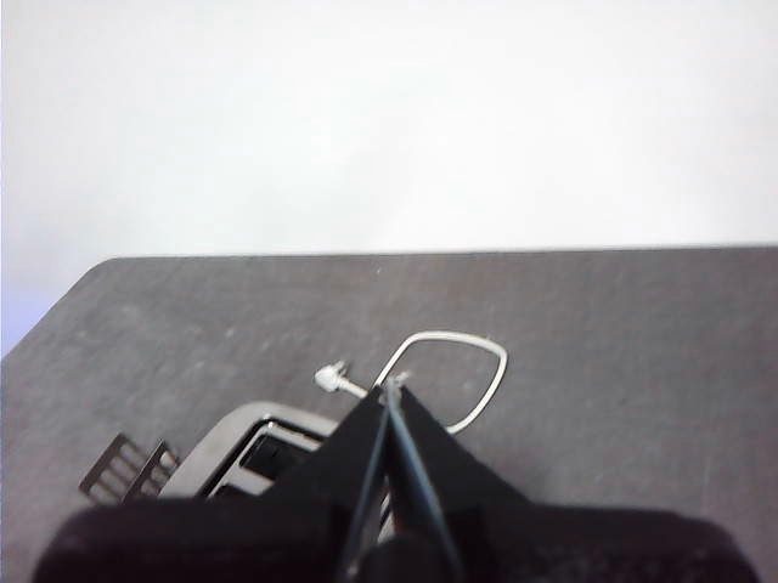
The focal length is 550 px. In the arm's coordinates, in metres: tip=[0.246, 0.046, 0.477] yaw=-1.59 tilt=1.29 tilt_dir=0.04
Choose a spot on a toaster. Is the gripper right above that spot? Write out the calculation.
Toaster: at (263, 442)
Going straight down, the gripper lands: below the picture
Offset right in the picture ≈ -0.177 m
Offset up in the picture ≈ 0.213 m
Picture right, in the arm's axes = (cos(yaw), sin(yaw)) = (cos(-1.59), sin(-1.59)) = (-0.019, -1.000)
Picture up, in the arm's axes = (-sin(yaw), cos(yaw)) = (1.000, -0.019)
Move = offset right × picture right + offset up × picture up = -0.177 × (-0.019, -1.000) + 0.213 × (1.000, -0.019) = (0.216, 0.173) m
Target = tip + move = (0.246, 0.046) + (0.216, 0.173) = (0.462, 0.219) m
Distance to move = √(0.216² + 0.173²) = 0.277 m
Lined up (within 0.02 m)? 0.277 ≥ 0.02, so no
